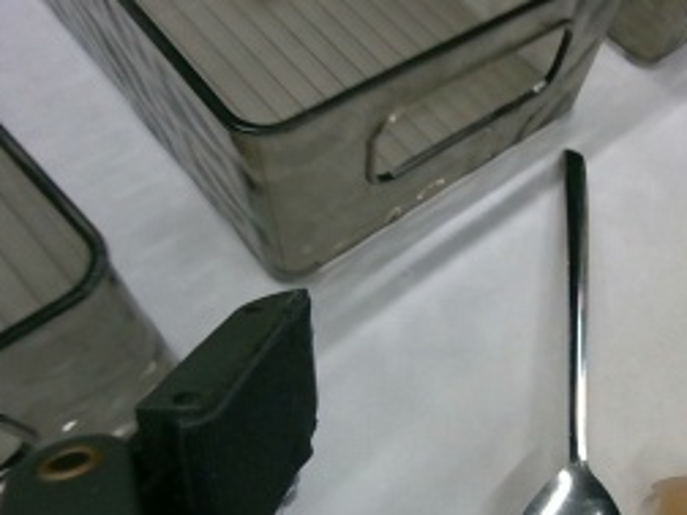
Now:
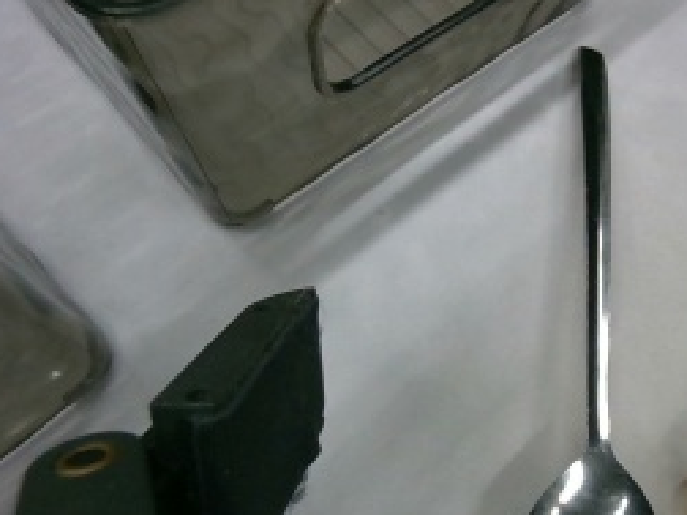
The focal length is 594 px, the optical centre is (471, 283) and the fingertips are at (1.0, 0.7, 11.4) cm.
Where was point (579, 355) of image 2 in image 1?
[563, 392]
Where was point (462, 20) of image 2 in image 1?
[475, 130]
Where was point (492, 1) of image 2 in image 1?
[497, 116]
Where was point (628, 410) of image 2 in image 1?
[602, 438]
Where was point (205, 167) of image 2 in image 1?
[280, 235]
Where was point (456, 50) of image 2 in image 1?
[468, 151]
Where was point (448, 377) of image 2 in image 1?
[456, 408]
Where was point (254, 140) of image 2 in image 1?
[316, 215]
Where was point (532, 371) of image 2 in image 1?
[525, 405]
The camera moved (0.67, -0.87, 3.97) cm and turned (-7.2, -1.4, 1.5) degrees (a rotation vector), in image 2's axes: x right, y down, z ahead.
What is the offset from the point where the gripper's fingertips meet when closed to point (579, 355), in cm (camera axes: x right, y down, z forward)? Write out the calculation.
Match in image 1: (563, 392)
Lens distortion: small
Corrected for the turn = (563, 392) rotated by (7.2, 1.4, -1.5) degrees = (578, 314)
Parallax in y = 314 - 355 = -41 px
Pixels from centre = 314 - 283 = 31 px
Depth = (focal length × move down - pixels from centre × move ahead) / parallax = (594 × (-0.87) - 31 × 3.97) / (-41) = (-516.78 - 123.07) / (-41) = -639.85 / (-41) = 15.6 cm
Right of the camera = (x - centre x) × depth / focal length = (579 - 471) × 15.6 / 594 = 2.8 cm
Down from the camera = (y - centre y) × depth / focal length = (355 - 283) × 15.6 / 594 = 1.9 cm
From the fingertips = (right, down, depth) - fingertips = (2.8, 1.9, 15.6) - (1.0, 0.7, 11.4) = (1.8, 1.2, 4.2) cm
Would closing now pinch that exact spot? no
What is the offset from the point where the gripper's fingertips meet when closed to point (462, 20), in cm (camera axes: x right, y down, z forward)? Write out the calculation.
Match in image 1: (475, 130)
Lens distortion: small
Corrected for the turn = (475, 130) rotated by (7.2, 1.4, -1.5) degrees = (485, 47)
Parallax in y = 47 - 20 = 27 px
Pixels from centre = 47 - 283 = -236 px
Depth = (focal length × move down - pixels from centre × move ahead) / parallax = (594 × (-0.87) - (-236) × 3.97) / 27 = (-516.78 - (-936.92)) / 27 = 420.14 / 27 = 15.6 cm
Right of the camera = (x - centre x) × depth / focal length = (462 - 471) × 15.6 / 594 = -0.2 cm
Down from the camera = (y - centre y) × depth / focal length = (20 - 283) × 15.6 / 594 = -6.9 cm
From the fingertips = (right, down, depth) - fingertips = (-0.2, -6.9, 15.6) - (1.0, 0.7, 11.4) = (-1.2, -7.6, 4.2) cm
Would closing now pinch that exact spot? no
